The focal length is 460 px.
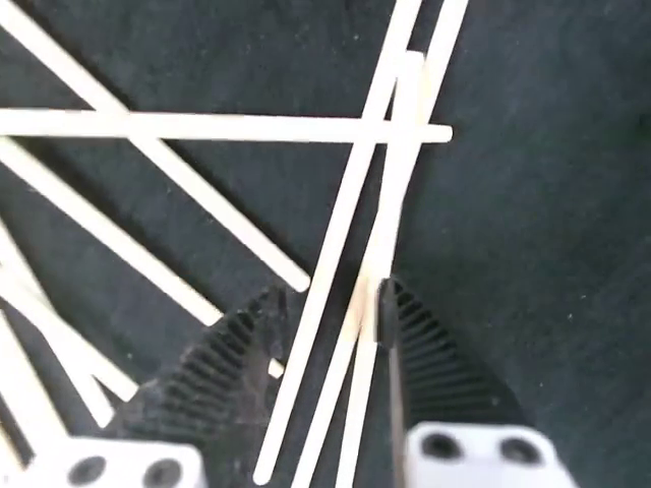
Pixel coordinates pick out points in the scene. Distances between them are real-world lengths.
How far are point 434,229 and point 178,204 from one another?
2.91 inches

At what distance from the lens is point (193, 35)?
0.382ft

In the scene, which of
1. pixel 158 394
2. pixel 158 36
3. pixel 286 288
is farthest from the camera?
pixel 286 288

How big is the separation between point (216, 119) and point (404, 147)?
0.051 m

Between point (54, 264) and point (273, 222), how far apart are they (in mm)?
65

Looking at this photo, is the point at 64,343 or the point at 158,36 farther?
the point at 64,343

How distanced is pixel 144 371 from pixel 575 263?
0.138 m

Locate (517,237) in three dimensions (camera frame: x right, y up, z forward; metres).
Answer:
(0.058, 0.000, 0.136)

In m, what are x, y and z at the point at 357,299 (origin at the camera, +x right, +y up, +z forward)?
(0.012, -0.019, 0.142)

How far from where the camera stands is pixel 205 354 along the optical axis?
0.330 feet

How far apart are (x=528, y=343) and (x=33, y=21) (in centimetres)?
16.7

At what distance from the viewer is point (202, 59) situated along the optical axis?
0.118 meters

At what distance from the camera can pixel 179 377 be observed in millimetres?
95

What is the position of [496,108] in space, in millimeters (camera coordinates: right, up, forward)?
(47, 34, 124)

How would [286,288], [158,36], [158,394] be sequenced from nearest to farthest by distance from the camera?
[158,394]
[158,36]
[286,288]

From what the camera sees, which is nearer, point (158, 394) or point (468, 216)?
point (158, 394)

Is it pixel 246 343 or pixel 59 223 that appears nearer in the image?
pixel 246 343

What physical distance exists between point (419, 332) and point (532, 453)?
3.6 centimetres

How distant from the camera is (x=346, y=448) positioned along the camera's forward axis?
0.525ft

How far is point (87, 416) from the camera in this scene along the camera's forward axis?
0.155m

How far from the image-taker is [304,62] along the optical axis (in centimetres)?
11.9

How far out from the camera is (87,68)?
118 millimetres

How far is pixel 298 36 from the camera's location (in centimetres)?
11.7
